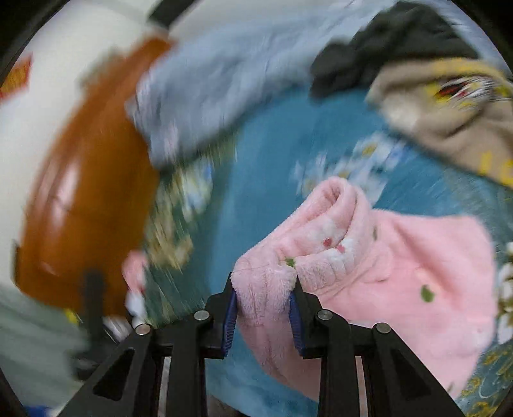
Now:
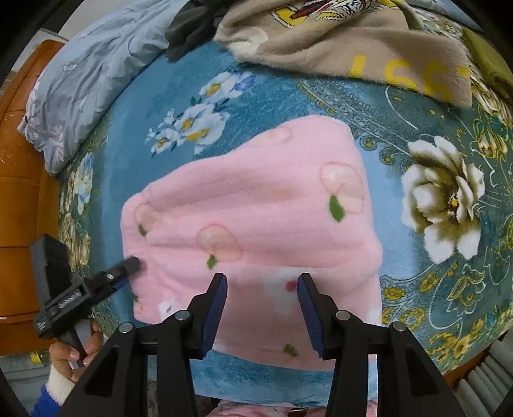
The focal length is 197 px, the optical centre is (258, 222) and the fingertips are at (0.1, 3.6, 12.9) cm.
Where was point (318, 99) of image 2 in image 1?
[457, 191]
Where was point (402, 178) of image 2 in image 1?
[499, 272]
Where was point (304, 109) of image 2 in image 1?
[446, 198]
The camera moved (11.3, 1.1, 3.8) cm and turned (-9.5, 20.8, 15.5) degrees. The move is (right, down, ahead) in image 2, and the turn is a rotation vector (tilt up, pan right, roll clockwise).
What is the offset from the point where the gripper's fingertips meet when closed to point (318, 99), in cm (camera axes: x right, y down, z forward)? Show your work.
Same point in image 1: (457, 191)
Lens distortion: too large to triangulate
Estimated depth ≈ 21.6 cm
Right of the camera ≈ 8.0 cm
Down from the camera ≈ -16.4 cm
Offset = (right, down, depth) − fingertips = (8.0, -16.4, 21.6) − (0.1, 3.6, 12.9) = (7.9, -20.0, 8.7) cm
If I closed now, would that point be between the fingertips? no
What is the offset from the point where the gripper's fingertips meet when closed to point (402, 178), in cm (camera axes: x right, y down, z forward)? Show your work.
Same point in image 1: (499, 272)
Lens distortion: too large to triangulate
Estimated depth ≈ 17.1 cm
Right of the camera ≈ 15.9 cm
Down from the camera ≈ -4.8 cm
Offset = (right, down, depth) − fingertips = (15.9, -4.8, 17.1) − (0.1, 3.6, 12.9) = (15.8, -8.4, 4.2) cm
If I closed now, would that point be between the fingertips? no
